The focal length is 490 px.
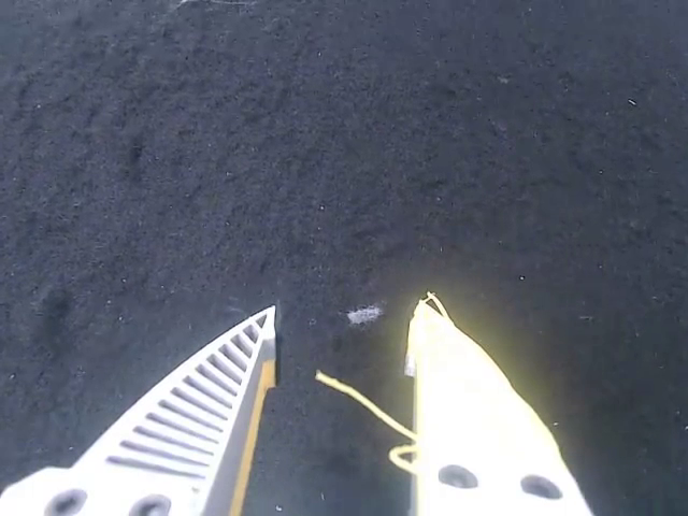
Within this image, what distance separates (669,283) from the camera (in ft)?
0.669

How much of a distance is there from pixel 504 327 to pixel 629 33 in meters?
0.195

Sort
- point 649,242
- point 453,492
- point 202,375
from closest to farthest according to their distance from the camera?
point 453,492 < point 202,375 < point 649,242

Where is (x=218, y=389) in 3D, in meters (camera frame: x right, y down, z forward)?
(-0.022, 0.027, 0.095)

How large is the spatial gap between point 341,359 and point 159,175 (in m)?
0.110

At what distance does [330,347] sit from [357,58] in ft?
0.486

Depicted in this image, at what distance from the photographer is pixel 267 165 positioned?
21.6 centimetres

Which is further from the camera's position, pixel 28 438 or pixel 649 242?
pixel 649 242

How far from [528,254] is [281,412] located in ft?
0.392

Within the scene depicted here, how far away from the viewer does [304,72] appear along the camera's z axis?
0.240 metres

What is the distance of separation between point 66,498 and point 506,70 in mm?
256

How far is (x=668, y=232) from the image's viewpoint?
8.46 inches

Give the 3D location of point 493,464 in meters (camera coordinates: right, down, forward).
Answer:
(0.026, 0.034, 0.078)

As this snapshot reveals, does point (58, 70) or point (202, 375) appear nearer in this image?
point (202, 375)

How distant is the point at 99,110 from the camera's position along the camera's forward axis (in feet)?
0.730

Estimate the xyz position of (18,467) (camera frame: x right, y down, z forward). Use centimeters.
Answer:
(-10.3, 7.1, 16.1)

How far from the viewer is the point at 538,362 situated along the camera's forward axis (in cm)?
18.6

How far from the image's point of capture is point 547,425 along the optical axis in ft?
0.577

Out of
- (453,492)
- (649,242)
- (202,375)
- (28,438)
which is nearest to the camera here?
(453,492)

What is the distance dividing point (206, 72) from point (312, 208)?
89 mm

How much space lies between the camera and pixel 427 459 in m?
0.080

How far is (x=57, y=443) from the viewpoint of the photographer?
0.541 ft

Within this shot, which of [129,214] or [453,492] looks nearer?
[453,492]
